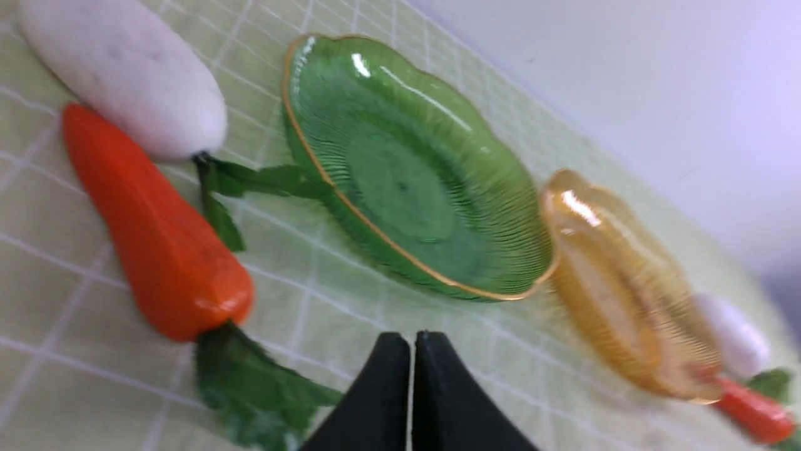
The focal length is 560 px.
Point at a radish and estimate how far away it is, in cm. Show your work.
Pixel: (743, 343)
Endpoints: (720, 297), (756, 374)
Size in pixels = √((756 − 720)² + (374 − 297)²) = 85 px
True size ≈ 9.7 cm
Depth = focal length × true size ÷ size in pixels = 560 × 9.7 ÷ 85 = 63.9 cm
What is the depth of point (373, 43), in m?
0.45
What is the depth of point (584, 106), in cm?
83.2
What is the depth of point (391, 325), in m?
0.33
